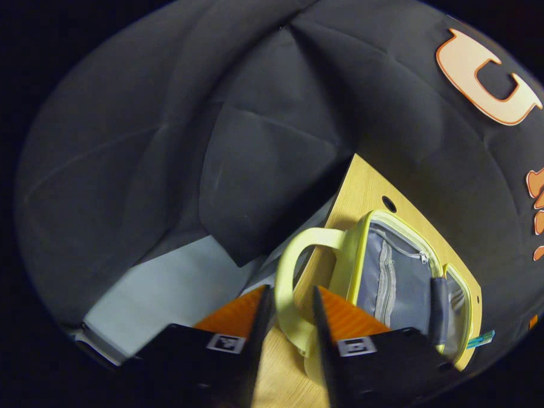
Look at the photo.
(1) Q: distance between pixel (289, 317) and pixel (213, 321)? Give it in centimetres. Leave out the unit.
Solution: 7.5
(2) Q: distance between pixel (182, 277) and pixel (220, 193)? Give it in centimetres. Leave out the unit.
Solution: 50.2
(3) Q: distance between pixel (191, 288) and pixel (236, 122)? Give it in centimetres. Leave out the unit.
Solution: 78.5
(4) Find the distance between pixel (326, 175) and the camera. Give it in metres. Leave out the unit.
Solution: 0.597
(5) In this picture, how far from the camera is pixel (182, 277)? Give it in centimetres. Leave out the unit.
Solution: 76.0
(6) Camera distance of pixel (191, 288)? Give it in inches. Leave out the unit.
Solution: 29.3
